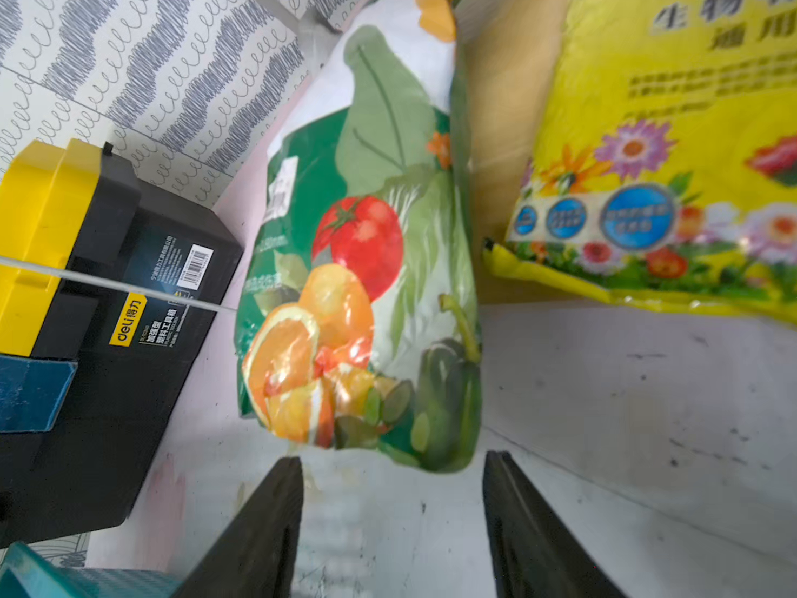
**Work out how the tool tip must move in its own frame to touch the yellow bag at (716, 191).**
6.6 cm to the right, 6.8 cm up, 1.0 cm forward

